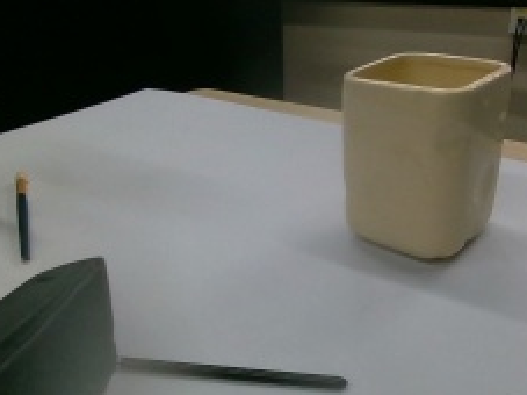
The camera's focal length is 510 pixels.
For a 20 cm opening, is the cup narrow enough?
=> Yep
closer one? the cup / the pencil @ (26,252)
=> The cup
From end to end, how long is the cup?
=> 13 cm
